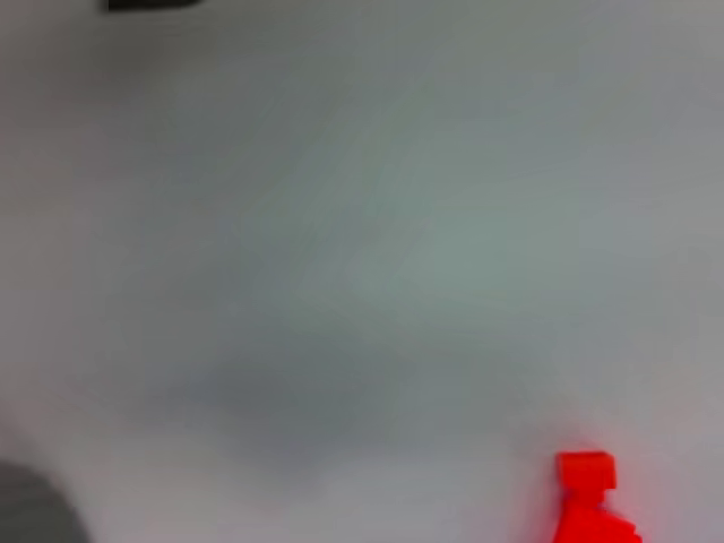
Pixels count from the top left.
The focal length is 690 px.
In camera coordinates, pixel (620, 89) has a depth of 0.240 m.
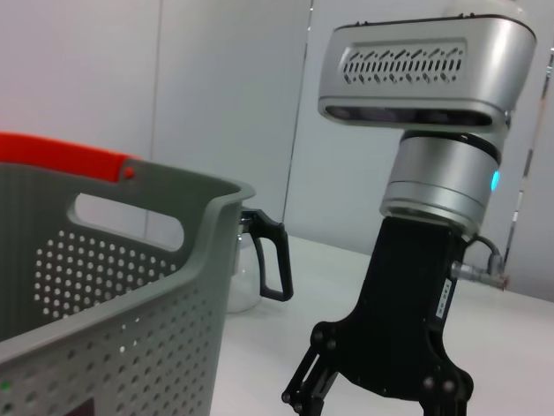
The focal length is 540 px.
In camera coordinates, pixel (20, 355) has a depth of 0.188 m.
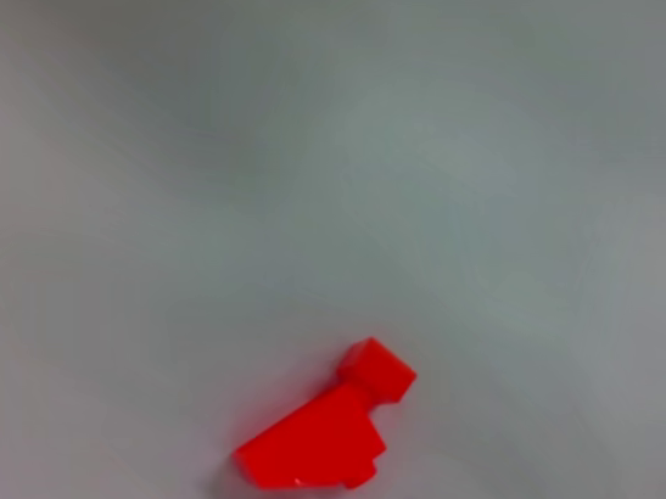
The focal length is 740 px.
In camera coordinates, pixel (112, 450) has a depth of 0.177 m.
